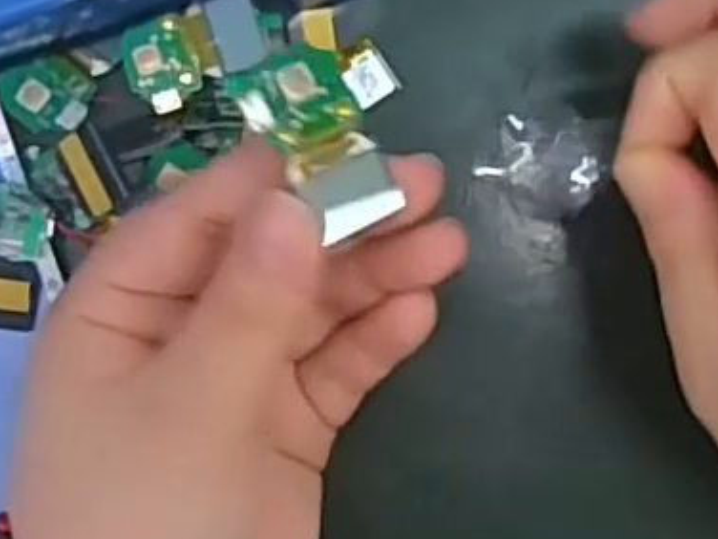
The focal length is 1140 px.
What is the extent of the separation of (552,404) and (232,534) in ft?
0.408

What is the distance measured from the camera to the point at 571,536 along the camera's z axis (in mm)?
330

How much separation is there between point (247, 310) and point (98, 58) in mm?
111

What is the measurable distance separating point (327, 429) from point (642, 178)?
0.099 m

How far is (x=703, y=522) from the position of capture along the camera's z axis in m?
0.327

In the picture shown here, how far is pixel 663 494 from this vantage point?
12.95 inches

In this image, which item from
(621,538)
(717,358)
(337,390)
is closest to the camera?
(717,358)

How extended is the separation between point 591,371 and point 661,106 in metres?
0.114

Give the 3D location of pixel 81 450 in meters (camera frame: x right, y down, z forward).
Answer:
(-0.058, 0.038, 0.242)

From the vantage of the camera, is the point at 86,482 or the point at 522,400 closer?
the point at 86,482

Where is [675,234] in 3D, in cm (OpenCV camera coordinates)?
(6.7, -0.8, 24.0)

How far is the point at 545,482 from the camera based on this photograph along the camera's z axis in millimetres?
332

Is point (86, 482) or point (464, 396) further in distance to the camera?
point (464, 396)

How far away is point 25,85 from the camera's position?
12.06 inches

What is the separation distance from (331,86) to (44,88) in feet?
0.349

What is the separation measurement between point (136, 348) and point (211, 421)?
0.024m

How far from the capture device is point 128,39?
30.5 cm

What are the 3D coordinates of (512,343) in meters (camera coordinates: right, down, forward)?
(0.045, 0.021, 0.332)

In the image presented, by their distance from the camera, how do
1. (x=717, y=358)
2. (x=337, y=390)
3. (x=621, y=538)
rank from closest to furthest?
(x=717, y=358), (x=337, y=390), (x=621, y=538)

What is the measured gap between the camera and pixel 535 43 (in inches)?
12.36

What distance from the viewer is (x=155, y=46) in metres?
0.304

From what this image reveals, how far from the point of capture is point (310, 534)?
28.2cm

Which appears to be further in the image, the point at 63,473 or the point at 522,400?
the point at 522,400
